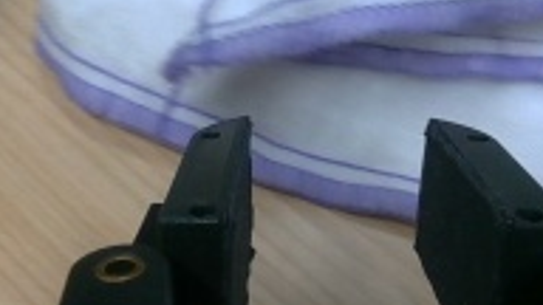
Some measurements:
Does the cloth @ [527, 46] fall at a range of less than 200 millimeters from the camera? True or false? true
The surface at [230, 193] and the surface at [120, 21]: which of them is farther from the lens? the surface at [120, 21]
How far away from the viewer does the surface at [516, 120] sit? 145 millimeters
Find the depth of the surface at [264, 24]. 129 millimeters
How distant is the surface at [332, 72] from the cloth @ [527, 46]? 48 millimeters
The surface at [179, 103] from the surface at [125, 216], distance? 30 millimeters
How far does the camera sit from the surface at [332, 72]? 153 millimeters
